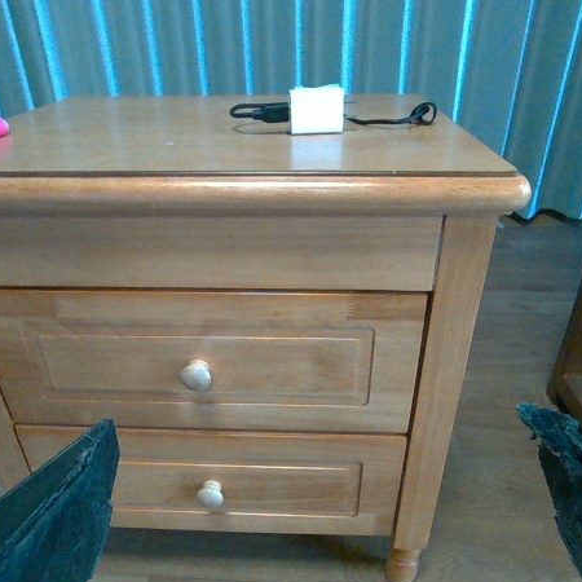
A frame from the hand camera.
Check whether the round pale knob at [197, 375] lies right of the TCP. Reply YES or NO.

NO.

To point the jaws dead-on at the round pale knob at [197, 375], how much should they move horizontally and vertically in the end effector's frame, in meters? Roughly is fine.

Left 0.08m, down 0.18m.

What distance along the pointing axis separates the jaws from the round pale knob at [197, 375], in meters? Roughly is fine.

Approximately 0.27m.

